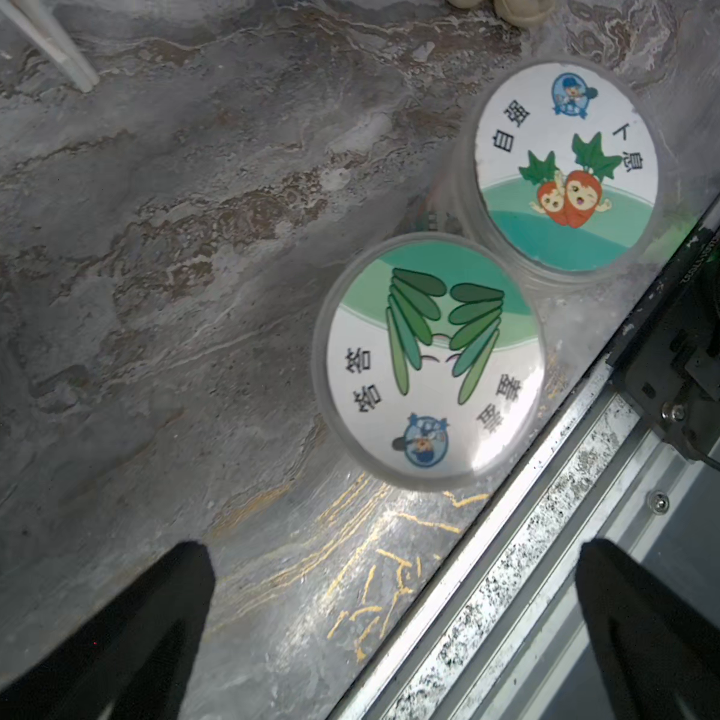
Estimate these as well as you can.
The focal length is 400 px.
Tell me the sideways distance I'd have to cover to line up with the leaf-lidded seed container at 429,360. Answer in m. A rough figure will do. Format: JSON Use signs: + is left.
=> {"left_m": -0.01}
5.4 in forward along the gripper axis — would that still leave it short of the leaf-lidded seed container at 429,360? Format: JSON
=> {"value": false}
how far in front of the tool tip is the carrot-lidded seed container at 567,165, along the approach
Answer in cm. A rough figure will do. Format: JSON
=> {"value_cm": 10}
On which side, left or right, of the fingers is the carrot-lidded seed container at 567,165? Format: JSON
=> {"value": "right"}
